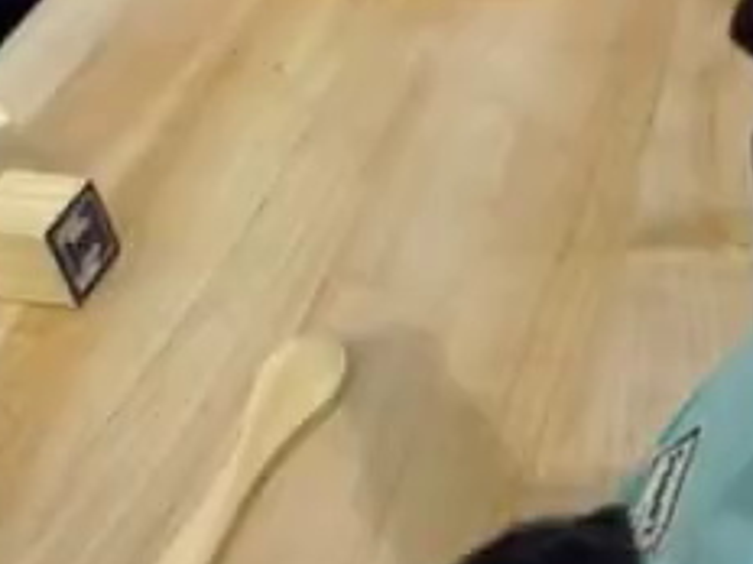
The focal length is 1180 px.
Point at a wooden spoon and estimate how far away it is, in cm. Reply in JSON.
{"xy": [303, 374], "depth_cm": 33.5}
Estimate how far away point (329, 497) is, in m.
0.310
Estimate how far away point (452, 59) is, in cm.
44.6
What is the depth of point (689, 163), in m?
0.392
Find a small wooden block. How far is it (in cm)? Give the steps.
Position in the image: (37, 228)
Endpoints: (34, 303), (46, 174)
Apparent size = sqrt((46 - 34)^2 + (303 - 174)^2) = 130 px
Physical size: about 3.9 cm
Depth = focal length * physical size / apparent size = 1180 * 3.9 / 130 = 35.4 cm
